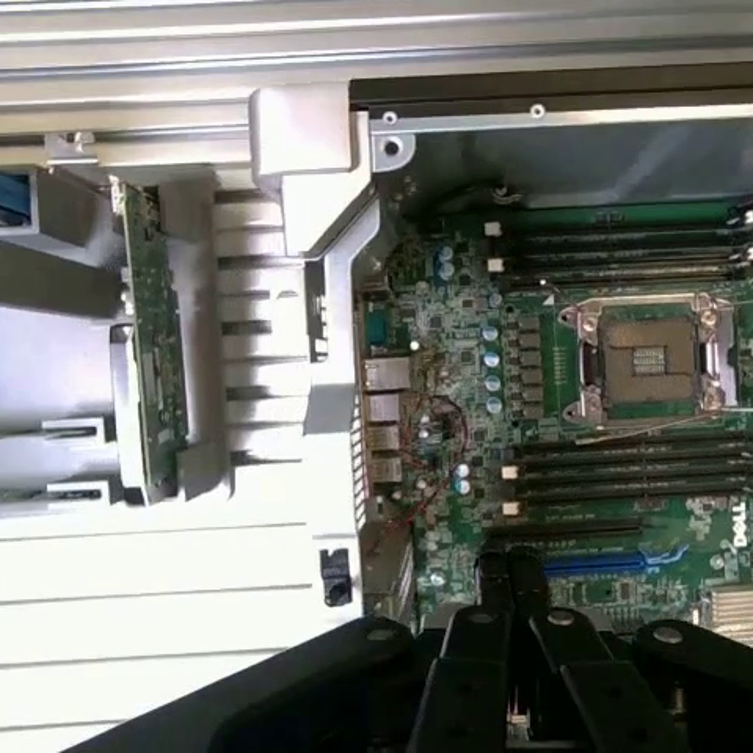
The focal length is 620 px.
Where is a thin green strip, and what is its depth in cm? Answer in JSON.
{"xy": [156, 353], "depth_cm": 31.5}
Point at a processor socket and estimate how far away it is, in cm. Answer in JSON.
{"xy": [650, 358], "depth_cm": 35.8}
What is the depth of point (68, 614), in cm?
38.0
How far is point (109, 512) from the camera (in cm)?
37.8
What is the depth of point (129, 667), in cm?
38.0
